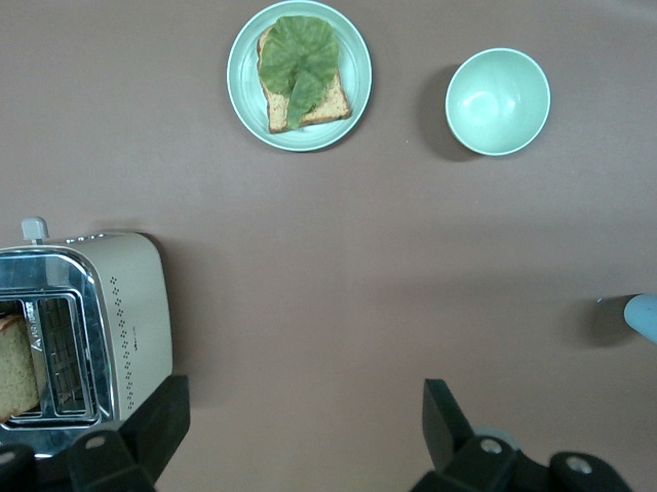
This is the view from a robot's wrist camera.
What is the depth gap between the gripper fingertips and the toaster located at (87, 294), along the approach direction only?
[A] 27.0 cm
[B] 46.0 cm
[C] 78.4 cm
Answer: A
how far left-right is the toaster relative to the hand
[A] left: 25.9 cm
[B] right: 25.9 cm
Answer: A
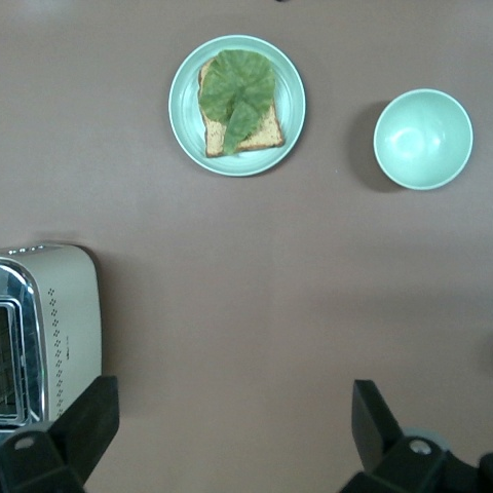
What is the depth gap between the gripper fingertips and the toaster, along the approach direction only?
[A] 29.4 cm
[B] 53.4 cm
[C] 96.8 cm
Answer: A
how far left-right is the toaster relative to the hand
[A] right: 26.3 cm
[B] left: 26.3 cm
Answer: B
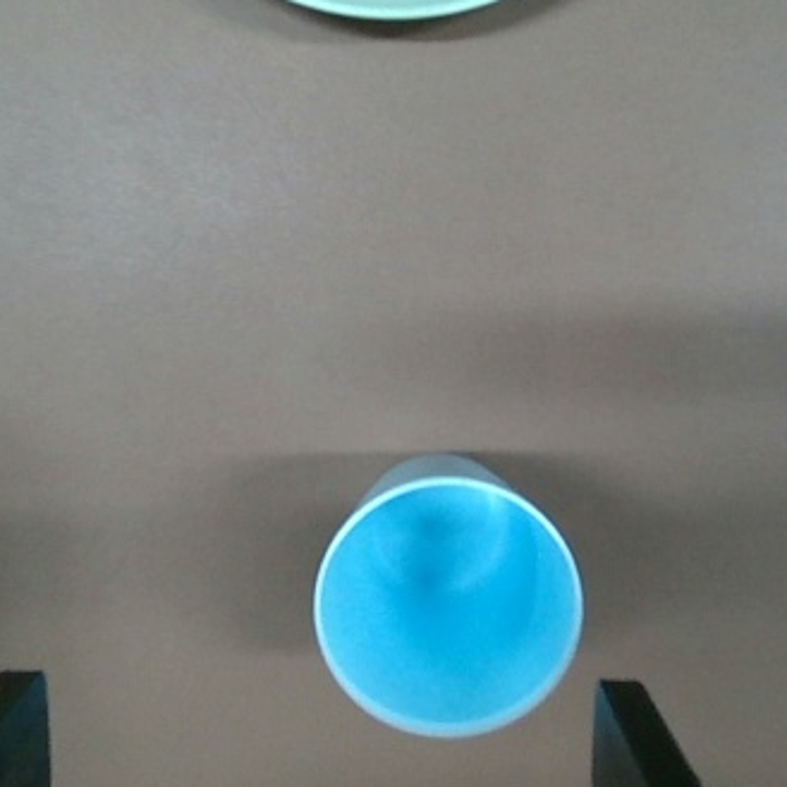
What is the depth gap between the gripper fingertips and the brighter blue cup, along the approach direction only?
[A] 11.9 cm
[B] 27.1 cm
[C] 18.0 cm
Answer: C
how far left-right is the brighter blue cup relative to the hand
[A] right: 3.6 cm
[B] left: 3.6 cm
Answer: A
